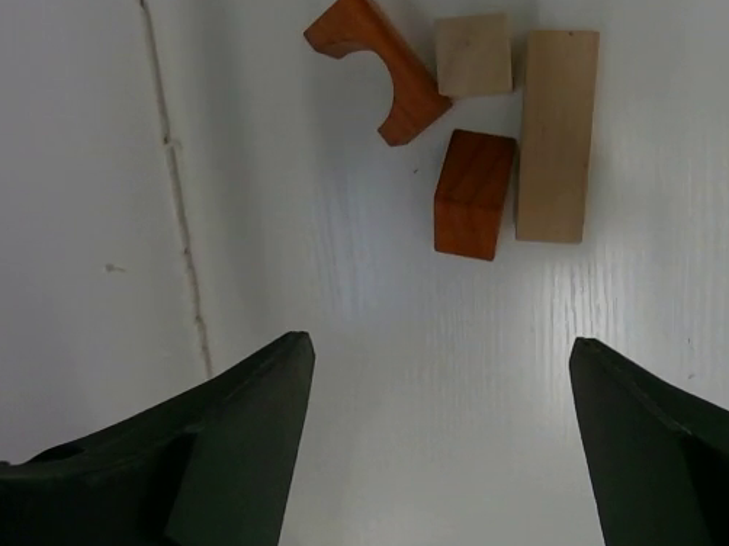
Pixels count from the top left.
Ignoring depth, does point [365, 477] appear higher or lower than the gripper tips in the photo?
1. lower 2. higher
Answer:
1. lower
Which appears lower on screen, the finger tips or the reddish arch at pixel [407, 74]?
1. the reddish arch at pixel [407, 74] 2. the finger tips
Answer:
2. the finger tips
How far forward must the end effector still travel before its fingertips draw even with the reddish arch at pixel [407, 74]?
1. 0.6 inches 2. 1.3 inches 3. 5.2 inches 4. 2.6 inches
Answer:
3. 5.2 inches
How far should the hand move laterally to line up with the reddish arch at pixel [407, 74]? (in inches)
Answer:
left by 0.5 inches
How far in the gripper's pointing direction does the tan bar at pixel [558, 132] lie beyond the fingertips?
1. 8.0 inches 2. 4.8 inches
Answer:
2. 4.8 inches
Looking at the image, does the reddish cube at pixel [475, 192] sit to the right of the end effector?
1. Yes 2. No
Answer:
1. Yes
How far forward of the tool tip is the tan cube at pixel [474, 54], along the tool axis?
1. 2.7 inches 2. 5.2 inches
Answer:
2. 5.2 inches
